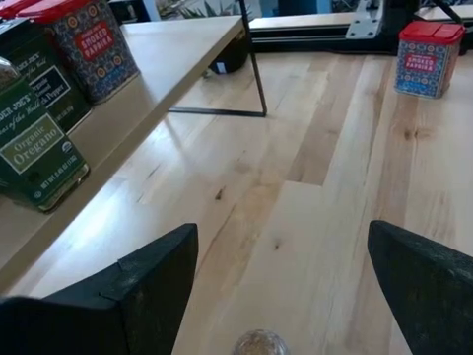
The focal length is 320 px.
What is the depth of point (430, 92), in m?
0.43
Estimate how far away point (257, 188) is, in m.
0.38
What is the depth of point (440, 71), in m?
0.40
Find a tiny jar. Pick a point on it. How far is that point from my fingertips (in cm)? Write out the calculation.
Where the fingertips would meet: pixel (279, 236), depth ≈ 11.0 cm
Tiny jar: pixel (429, 38), depth ≈ 38.9 cm
Ahead = object depth - fingertip depth = 38.9 - 11.0 = 27.9 cm
Right of the fingertips ≈ 21.0 cm
Down from the fingertips ≈ -19.3 cm
Straight-line distance = √(ahead² + right² + down²) = √(27.9² + 21.0² + (-19.3)²) = 39.9 cm
